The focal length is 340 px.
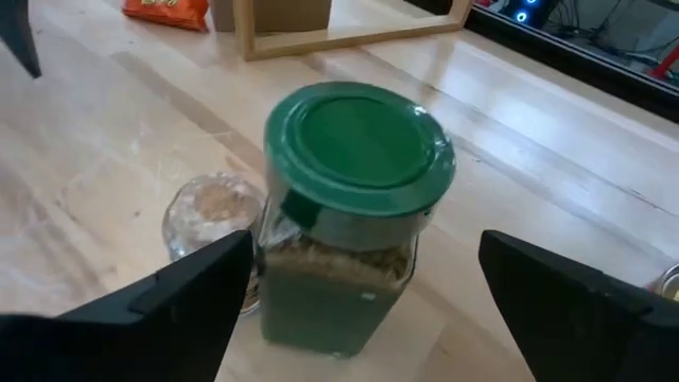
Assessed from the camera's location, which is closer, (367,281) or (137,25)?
(367,281)

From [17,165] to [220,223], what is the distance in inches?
6.08

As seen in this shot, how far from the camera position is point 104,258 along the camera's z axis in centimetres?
16.0

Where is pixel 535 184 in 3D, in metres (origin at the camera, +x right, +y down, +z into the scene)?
(0.138, -0.005, 0.238)

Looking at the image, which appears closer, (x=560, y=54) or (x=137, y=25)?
(x=137, y=25)

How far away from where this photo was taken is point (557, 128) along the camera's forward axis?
286 millimetres

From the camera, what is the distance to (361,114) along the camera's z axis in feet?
0.277

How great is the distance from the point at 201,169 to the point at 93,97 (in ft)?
0.327

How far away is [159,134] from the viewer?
21.6 cm

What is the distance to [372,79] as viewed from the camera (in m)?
0.294

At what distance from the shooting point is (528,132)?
278 mm

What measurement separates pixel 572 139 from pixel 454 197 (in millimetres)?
141

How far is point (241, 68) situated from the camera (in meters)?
0.274

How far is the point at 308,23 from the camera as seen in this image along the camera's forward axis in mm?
317

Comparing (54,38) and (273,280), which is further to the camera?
(54,38)

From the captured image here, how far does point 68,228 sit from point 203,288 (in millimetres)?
139

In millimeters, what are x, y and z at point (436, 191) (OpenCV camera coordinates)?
(20, 0, 70)

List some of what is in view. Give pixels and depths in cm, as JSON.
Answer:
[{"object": "round green-lidded spice jar", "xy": [355, 212], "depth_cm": 6.6}]
